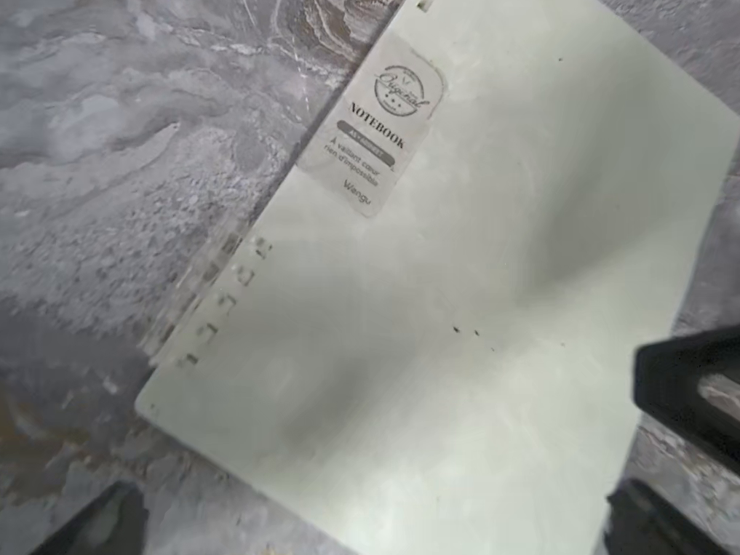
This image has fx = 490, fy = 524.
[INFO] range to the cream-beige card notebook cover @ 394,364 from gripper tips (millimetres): 69
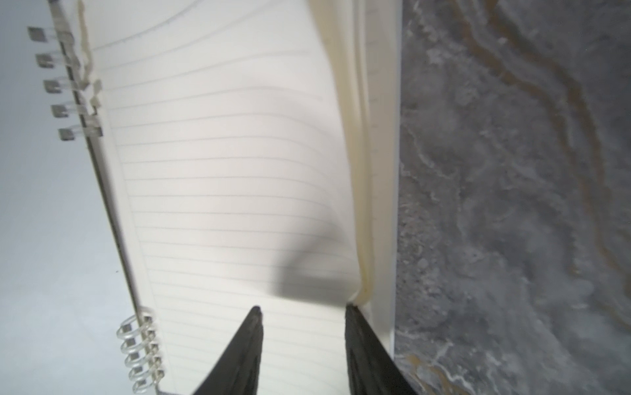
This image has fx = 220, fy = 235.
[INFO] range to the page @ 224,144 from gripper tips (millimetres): 77
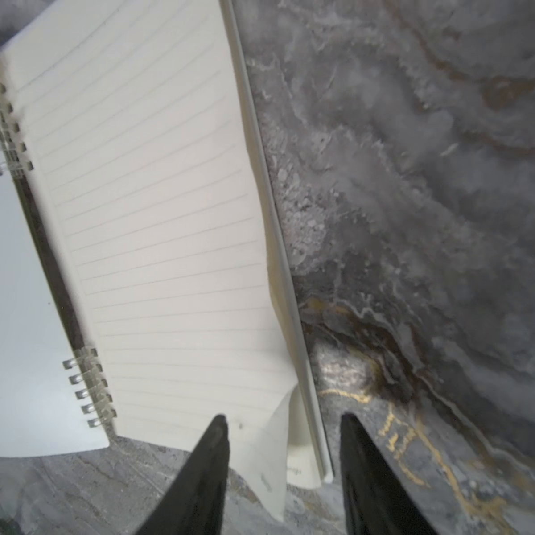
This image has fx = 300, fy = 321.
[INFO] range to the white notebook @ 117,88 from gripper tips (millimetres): 143
